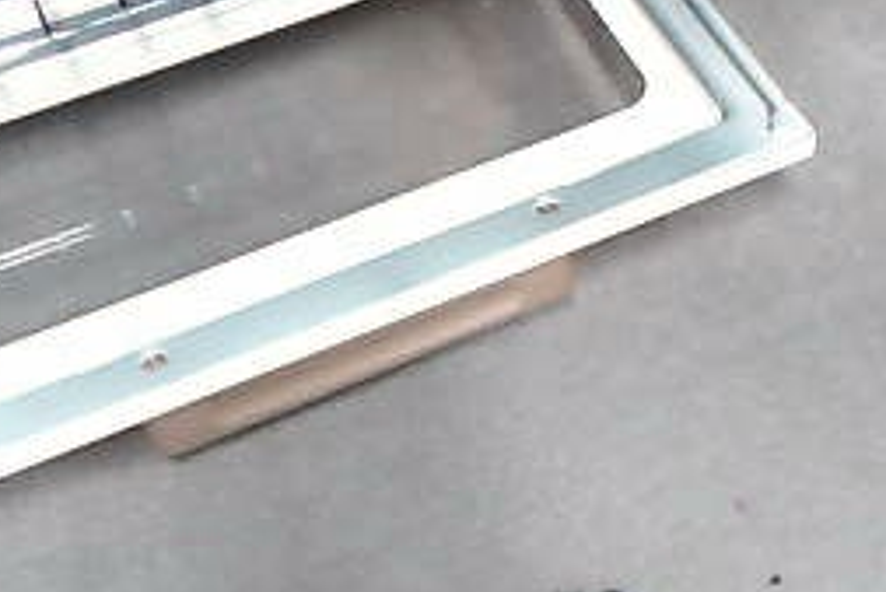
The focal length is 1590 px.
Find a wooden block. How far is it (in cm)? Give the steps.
Location: (344, 366)
Endpoints: (156, 442), (572, 275)
Apparent size = √((572 - 156)² + (442 - 275)²) = 448 px
Physical size ≈ 13.9 cm
Distance = focal length · physical size / apparent size = 1590 · 13.9 / 448 = 49.3 cm
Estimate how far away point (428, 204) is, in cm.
47.2
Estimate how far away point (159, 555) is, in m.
0.460
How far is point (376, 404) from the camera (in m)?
0.487
